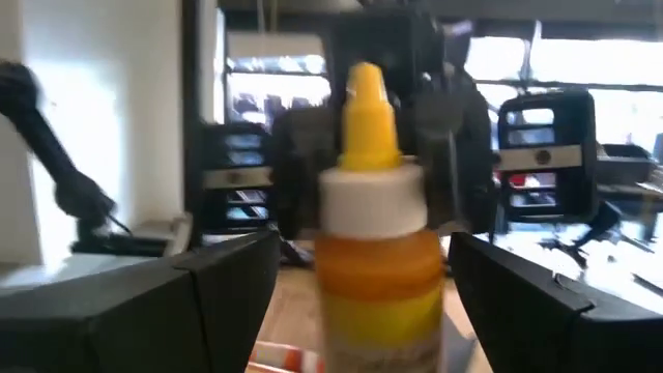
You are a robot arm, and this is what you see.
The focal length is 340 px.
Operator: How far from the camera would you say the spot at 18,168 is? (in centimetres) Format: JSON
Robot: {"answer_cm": 219}
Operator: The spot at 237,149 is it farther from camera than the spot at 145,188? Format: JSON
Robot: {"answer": false}
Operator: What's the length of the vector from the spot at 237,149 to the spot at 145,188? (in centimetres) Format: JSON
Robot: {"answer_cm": 380}
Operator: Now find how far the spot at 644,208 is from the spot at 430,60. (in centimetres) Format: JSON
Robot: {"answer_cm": 294}
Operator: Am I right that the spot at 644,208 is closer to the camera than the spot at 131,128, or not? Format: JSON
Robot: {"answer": true}
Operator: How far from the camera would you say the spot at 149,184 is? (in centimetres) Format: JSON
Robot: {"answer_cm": 345}
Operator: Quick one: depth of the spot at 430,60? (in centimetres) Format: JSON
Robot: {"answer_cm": 17}
